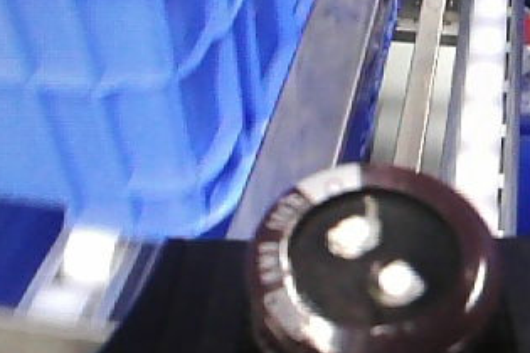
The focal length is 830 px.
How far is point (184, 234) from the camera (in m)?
0.392
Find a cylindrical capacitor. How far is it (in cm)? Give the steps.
Position in the image: (372, 259)
Edges: (256, 334), (480, 334)
Span in pixels = 480 - 256 = 224 px
Actual span ≈ 2.4 cm
Depth = focal length × actual span / span in pixels = 830 × 2.4 / 224 = 8.9 cm
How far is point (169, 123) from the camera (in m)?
0.347
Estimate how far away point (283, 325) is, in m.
0.087
